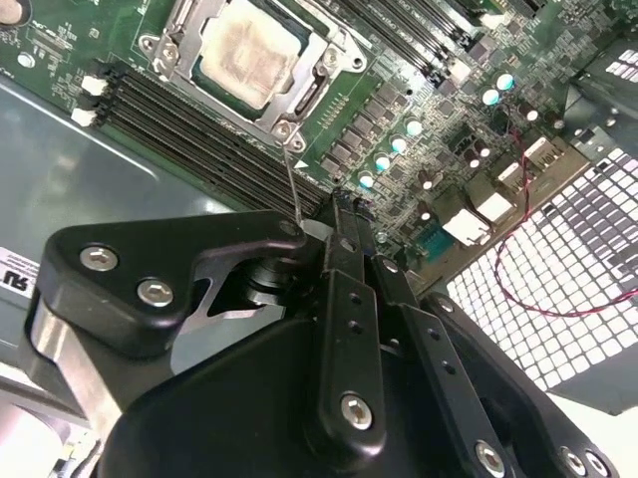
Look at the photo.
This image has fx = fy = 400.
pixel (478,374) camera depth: 9.9 centimeters
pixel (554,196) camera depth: 20.2 centimeters
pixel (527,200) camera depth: 21.0 centimeters
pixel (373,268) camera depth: 12.1 centimeters
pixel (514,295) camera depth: 19.2 centimeters
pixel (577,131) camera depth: 20.6 centimeters
